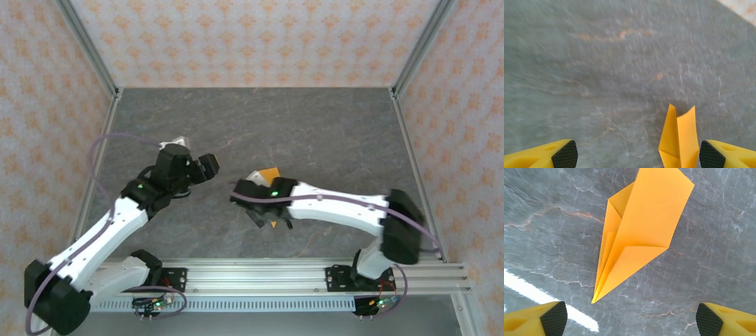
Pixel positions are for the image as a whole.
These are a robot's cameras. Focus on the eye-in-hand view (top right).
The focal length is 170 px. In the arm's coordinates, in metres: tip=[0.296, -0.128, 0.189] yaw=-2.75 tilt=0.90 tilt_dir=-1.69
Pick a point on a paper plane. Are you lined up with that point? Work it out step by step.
Paper plane: pixel (680, 147)
Going straight down, the gripper lands at: (575, 141)
Gap right in the image ~ 0.183 m
Gap up in the image ~ -0.013 m
Image right, in the arm's axes = (cos(yaw), sin(yaw)) = (cos(-2.75), sin(-2.75)) = (-0.924, -0.382)
Image up, in the arm's axes = (-sin(yaw), cos(yaw)) = (0.382, -0.924)
Move = gap right * image right + gap up * image up = 0.183 * (-0.924, -0.382) + (-0.013) * (0.382, -0.924) = (-0.174, -0.058) m
Goal = tip + move = (0.296, -0.128) + (-0.174, -0.058) = (0.122, -0.186) m
Distance to move = sqrt((-0.174)**2 + (-0.058)**2) = 0.183 m
Lined up (within 0.02 m)? 0.183 >= 0.02, so no
